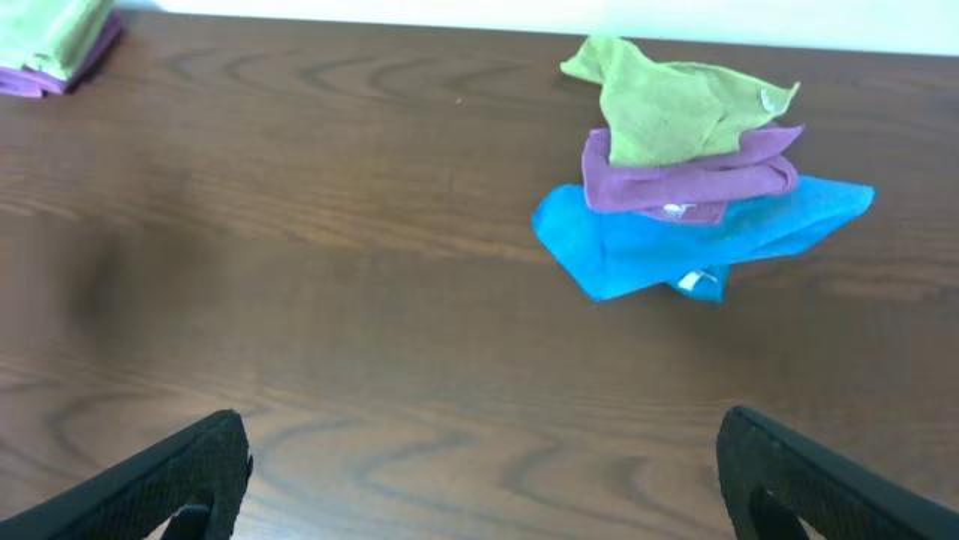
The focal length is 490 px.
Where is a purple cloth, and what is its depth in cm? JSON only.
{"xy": [684, 192], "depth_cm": 48.7}
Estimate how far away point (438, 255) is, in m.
0.525
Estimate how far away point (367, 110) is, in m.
0.612
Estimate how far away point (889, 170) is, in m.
0.543
